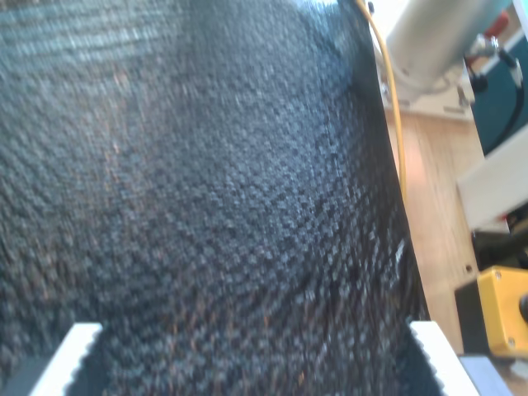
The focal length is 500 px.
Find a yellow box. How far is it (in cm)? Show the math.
Pixel: (499, 318)
Edge pixels: (502, 266), (502, 357)
Apparent size = 357 − 266 = 91 px
Physical size ≈ 7.8 cm
Depth = focal length × physical size ÷ apparent size = 500 × 7.8 ÷ 91 = 42.9 cm
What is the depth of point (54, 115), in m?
0.368
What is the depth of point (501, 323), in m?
0.431
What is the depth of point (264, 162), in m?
0.400
